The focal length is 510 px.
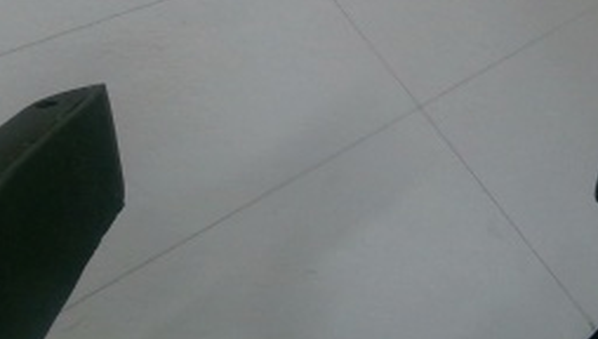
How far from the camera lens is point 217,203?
17.9cm

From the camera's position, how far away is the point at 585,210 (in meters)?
0.21

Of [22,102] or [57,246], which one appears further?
[22,102]

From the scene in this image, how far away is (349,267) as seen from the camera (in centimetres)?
17.8

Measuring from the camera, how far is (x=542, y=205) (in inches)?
8.02

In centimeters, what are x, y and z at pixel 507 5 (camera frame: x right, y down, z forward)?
(10.5, -8.2, 24.8)

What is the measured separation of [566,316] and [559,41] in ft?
0.45

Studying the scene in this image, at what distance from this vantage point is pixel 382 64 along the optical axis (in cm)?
21.8

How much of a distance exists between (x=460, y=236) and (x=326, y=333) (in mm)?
64

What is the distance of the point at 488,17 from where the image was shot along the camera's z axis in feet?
0.80

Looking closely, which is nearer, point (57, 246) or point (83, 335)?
point (57, 246)

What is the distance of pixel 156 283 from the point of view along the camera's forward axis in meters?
0.16

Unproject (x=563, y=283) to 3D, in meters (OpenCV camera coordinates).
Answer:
(0.101, 0.044, 0.191)

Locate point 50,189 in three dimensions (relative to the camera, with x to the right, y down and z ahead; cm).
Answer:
(-3.4, 0.3, 7.3)

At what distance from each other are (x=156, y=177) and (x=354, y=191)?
0.07 metres

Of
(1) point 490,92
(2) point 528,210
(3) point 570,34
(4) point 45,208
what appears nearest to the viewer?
(4) point 45,208

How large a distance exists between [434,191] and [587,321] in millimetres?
74

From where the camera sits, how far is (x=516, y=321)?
0.595ft

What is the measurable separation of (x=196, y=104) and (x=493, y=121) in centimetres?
12.5

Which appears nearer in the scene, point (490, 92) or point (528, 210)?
point (528, 210)

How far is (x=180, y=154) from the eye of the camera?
0.602 ft

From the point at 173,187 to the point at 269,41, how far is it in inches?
2.94

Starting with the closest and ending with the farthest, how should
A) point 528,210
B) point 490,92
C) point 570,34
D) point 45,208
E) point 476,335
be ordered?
point 45,208 → point 476,335 → point 528,210 → point 490,92 → point 570,34
